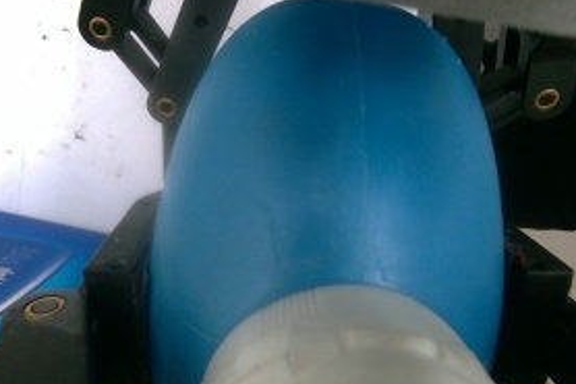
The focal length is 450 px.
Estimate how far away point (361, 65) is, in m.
0.071
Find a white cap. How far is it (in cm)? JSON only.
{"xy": [342, 364], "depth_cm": 4.8}
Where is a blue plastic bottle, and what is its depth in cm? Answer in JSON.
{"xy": [330, 192], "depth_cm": 6.5}
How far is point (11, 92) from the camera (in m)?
0.344
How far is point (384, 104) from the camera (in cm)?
6.9
